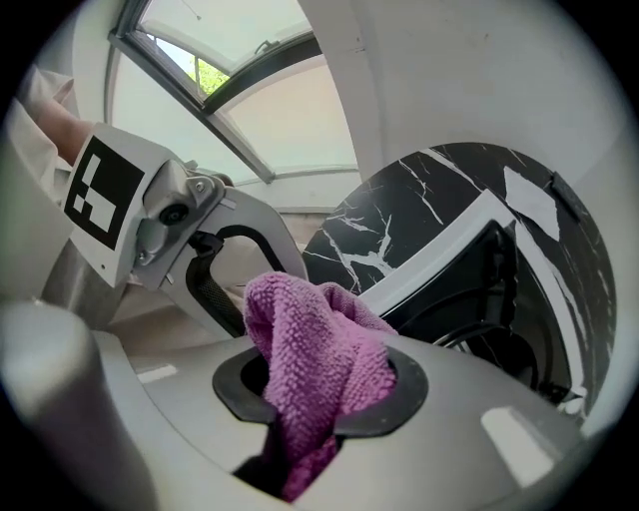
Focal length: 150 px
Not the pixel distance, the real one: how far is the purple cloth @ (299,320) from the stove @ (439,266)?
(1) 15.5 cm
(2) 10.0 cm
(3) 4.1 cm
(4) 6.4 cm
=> 2
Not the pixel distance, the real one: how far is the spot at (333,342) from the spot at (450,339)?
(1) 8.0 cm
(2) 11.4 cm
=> 1
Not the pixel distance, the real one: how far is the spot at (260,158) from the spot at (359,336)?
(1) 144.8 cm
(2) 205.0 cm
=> 1
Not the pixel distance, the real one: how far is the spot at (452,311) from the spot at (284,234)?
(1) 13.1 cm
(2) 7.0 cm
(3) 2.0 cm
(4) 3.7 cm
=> 1
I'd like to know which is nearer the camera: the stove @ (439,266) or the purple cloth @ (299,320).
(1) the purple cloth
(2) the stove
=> 1
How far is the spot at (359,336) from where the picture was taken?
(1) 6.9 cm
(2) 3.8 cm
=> 1
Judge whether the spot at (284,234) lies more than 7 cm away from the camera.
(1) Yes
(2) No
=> 1
